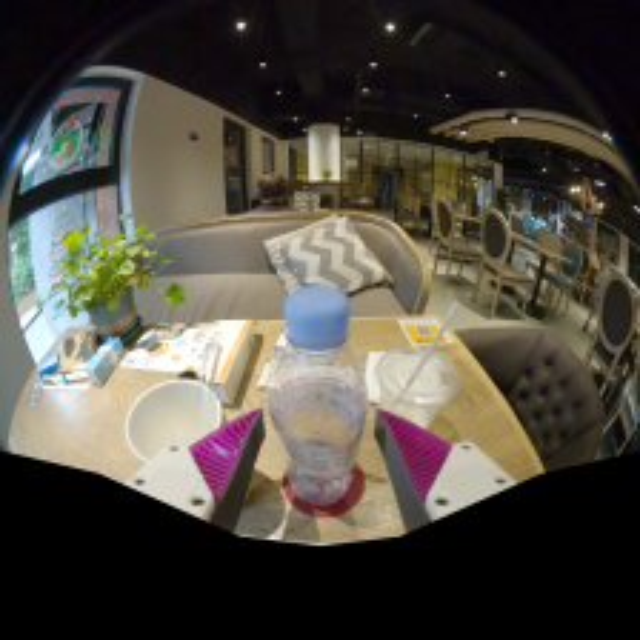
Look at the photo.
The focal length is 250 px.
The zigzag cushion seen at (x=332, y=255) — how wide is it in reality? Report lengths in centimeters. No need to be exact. 36 cm
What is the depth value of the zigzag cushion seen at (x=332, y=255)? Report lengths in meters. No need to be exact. 1.13 m
